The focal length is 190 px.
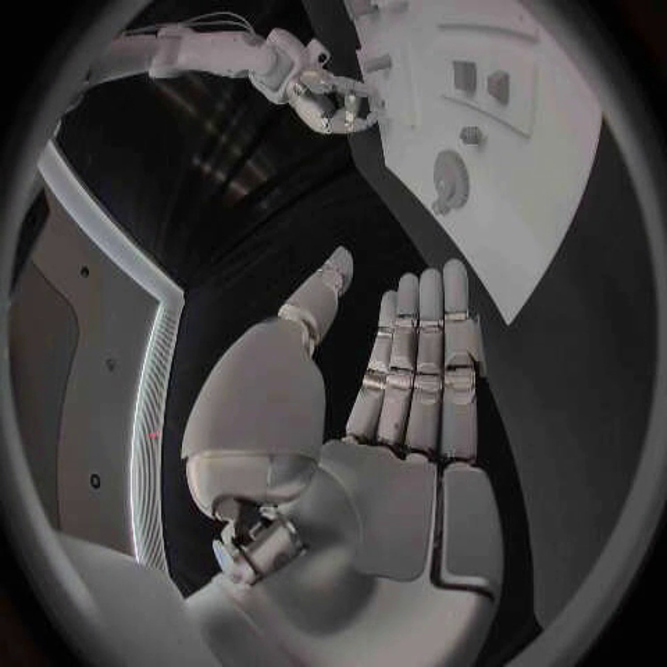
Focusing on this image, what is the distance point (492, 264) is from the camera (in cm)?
18.0

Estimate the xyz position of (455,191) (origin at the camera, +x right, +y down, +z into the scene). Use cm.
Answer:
(14.0, -13.6, 17.7)

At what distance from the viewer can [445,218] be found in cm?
24.8

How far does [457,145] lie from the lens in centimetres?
14.9

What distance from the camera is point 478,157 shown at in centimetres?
13.0

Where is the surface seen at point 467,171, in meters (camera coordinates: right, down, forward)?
(0.148, -0.147, 0.156)

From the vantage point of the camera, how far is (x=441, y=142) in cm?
17.3

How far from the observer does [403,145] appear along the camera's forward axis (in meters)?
0.26

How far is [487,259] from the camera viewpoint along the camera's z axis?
0.614 feet

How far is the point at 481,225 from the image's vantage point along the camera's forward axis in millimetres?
174

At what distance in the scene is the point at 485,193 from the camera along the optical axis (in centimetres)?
14.5
